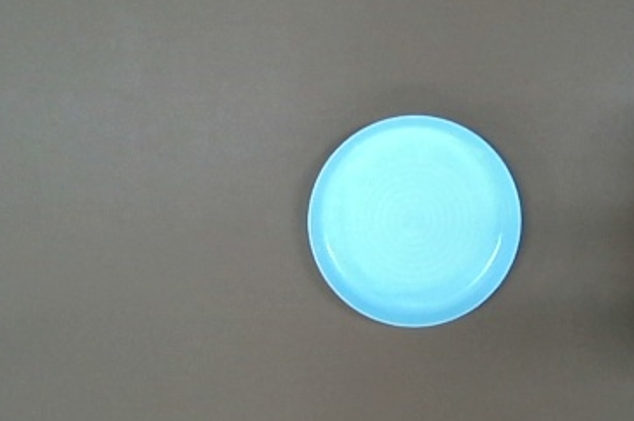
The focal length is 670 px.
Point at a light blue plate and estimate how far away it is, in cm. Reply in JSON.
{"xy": [415, 204], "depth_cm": 59.6}
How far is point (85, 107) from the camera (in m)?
0.600
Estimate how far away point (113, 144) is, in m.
0.603
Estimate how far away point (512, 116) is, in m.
0.595
